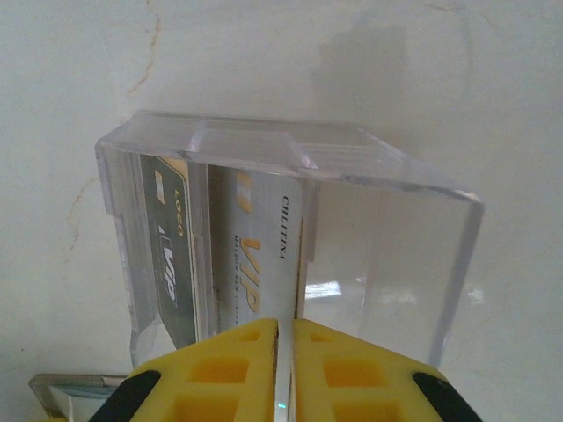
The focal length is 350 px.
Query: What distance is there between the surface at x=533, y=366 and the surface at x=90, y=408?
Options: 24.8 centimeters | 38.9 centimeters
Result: 24.8 centimeters
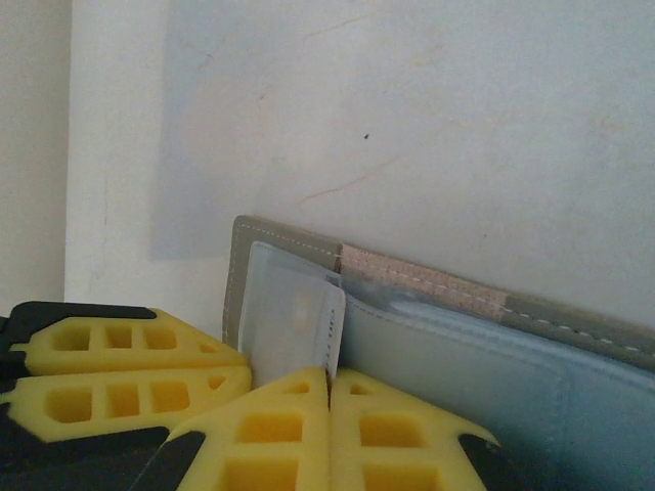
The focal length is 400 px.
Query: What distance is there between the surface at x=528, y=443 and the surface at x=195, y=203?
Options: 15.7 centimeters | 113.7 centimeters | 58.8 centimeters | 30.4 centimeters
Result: 15.7 centimeters
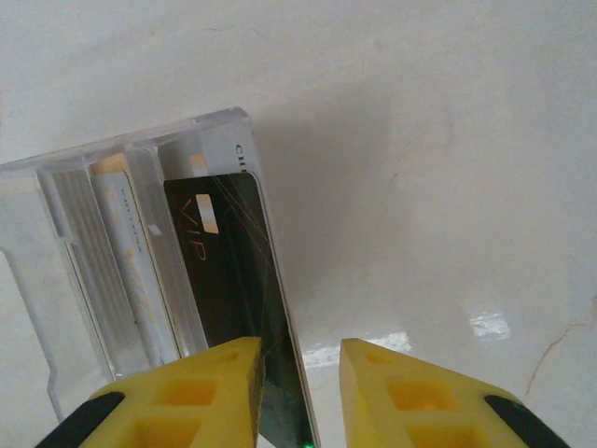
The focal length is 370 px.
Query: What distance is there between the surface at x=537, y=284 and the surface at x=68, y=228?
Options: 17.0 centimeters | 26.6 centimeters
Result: 17.0 centimeters
